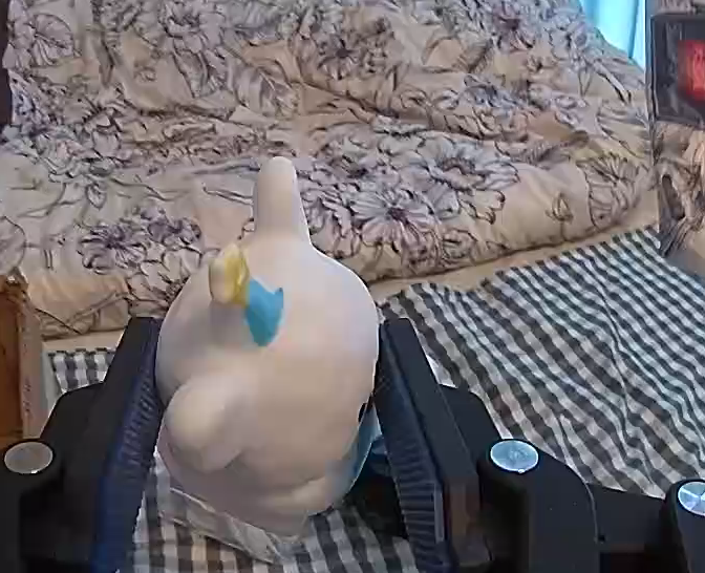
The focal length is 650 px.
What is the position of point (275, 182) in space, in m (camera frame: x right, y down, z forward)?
(-0.013, -0.017, 0.104)

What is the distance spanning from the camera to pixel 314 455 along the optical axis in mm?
98

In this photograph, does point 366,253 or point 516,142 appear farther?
point 516,142

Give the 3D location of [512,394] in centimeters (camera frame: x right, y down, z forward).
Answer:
(13.1, 9.0, 51.5)

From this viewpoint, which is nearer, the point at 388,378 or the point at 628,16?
the point at 388,378

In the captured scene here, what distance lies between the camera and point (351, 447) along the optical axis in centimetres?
10.6

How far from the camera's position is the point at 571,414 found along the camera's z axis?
0.51 m

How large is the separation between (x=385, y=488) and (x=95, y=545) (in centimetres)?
36.0

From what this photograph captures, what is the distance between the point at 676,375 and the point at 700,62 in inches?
17.45

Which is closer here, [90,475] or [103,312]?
[90,475]

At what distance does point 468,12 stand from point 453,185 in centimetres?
33.2

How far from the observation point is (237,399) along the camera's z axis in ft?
0.29

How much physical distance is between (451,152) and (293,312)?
2.155 ft

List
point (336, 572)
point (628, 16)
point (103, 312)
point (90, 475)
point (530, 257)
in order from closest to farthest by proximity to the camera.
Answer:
point (90, 475) < point (336, 572) < point (103, 312) < point (530, 257) < point (628, 16)

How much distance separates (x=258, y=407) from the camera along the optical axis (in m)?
0.09

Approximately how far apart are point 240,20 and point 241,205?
0.37 meters

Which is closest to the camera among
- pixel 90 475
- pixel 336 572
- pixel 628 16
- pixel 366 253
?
pixel 90 475

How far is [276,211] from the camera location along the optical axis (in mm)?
105

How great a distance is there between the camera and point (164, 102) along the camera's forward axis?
0.80 m

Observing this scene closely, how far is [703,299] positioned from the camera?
2.030 feet

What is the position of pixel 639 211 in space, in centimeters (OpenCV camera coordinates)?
(36.9, -8.2, 76.7)

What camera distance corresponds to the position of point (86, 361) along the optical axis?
54.3cm

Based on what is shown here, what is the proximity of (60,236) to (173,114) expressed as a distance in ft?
0.90
